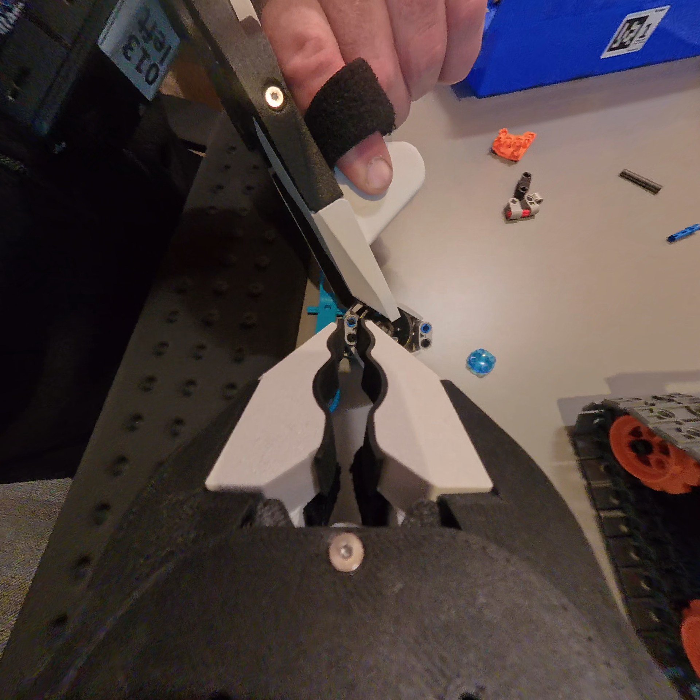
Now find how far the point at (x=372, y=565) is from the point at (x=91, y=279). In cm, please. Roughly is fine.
23 cm

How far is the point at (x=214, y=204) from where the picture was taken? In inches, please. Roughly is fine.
8 in

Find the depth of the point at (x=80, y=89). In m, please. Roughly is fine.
0.11 m

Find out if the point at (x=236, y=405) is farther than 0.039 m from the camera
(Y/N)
Y

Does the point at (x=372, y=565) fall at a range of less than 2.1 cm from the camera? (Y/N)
N

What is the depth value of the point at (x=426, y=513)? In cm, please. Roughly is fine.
6 cm

